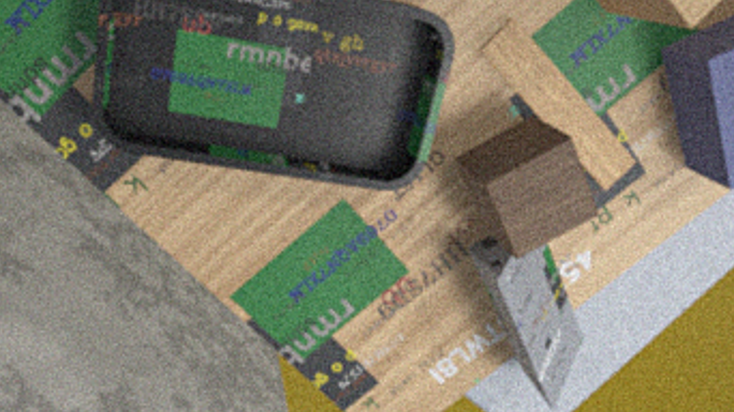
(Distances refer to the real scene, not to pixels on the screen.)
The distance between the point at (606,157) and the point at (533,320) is 10 cm.
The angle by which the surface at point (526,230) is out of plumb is 90 deg.
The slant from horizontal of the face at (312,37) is 0 deg.
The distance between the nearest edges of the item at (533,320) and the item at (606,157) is 3 cm.
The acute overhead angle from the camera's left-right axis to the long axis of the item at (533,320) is 65 deg.
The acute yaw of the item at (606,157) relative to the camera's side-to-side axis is 45 deg.
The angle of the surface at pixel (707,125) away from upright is 0 deg.
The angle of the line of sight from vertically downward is 23 deg.
